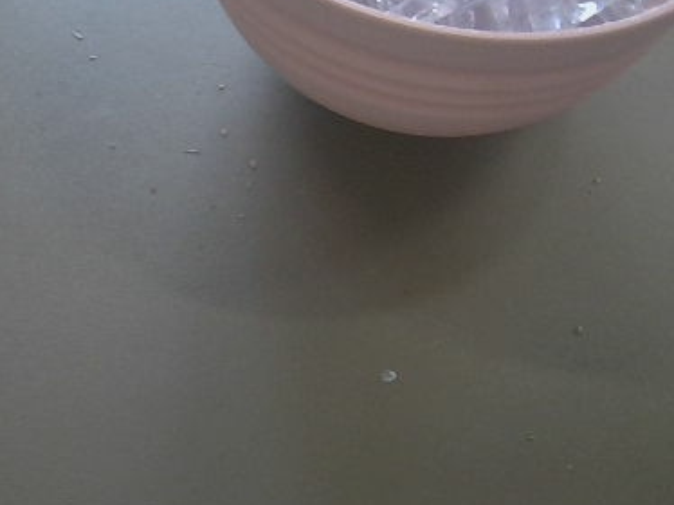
Question: What is the Euclidean distance between the point at (47, 468) and the point at (622, 397) in metres? Round it.
Answer: 0.20 m

Question: What is the Euclidean distance between the point at (56, 318) and the point at (595, 45) in metres? Round it.
Answer: 0.20 m

Question: What is the Euclidean distance between the point at (487, 244) and the point at (13, 125) in metres? Round it.
Answer: 0.19 m

Question: How far into the scene is the point at (47, 468), counting from the camera in metres? Round it.
Answer: 0.26 m

